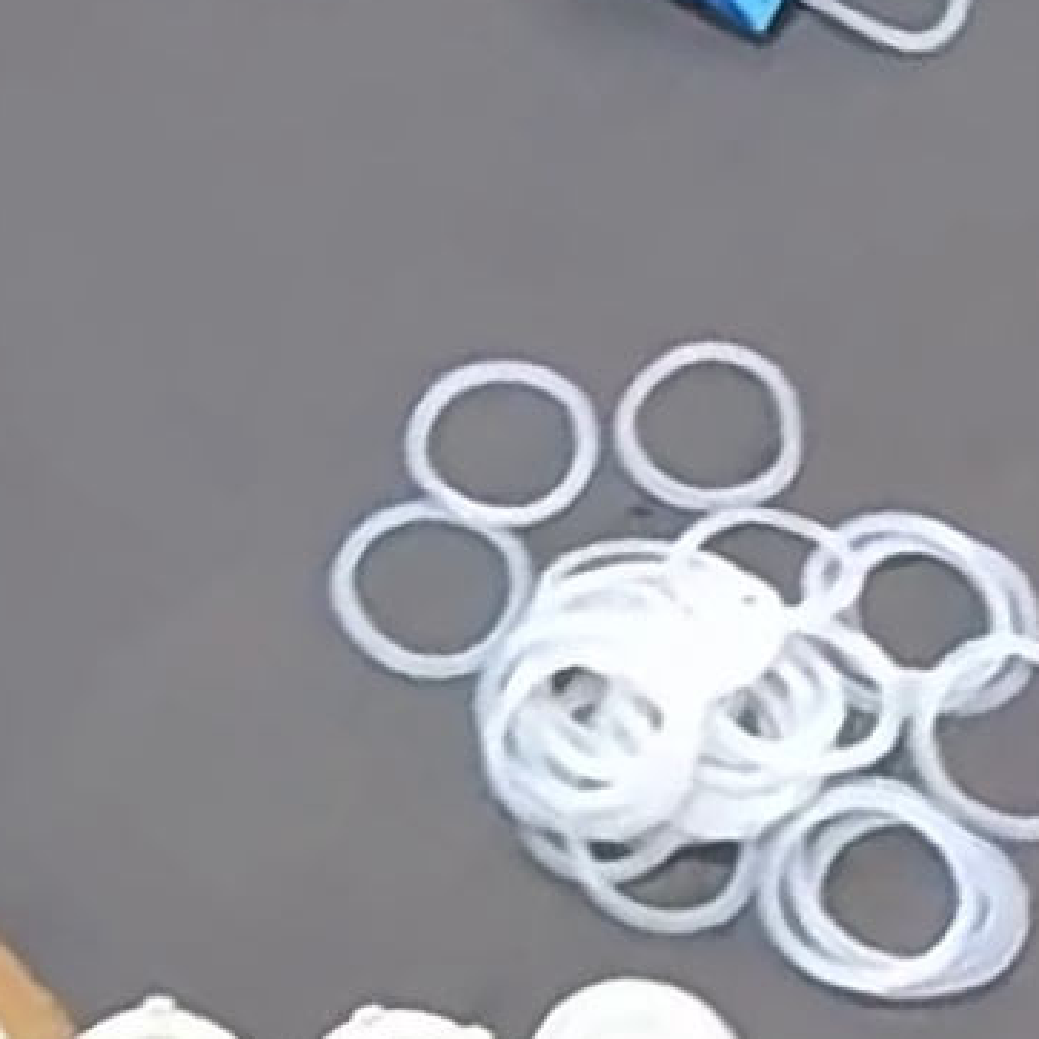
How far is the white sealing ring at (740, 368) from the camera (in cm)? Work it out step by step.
Opposite edges: (611, 428), (804, 428)
Actual size ≈ 5.9 cm
Size in the image = 804 − 611 = 193 px
Focal length ≈ 2290 px
Distance from the camera = focal length × actual size ÷ size in the image = 2290 × 5.9 ÷ 193 = 70.0 cm
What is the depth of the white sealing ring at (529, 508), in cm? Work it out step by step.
Opposite edges: (402, 444), (600, 444)
Actual size ≈ 6.1 cm
Size in the image = 600 − 402 = 198 px
Distance from the camera = focal length × actual size ÷ size in the image = 2290 × 6.1 ÷ 198 = 70.6 cm
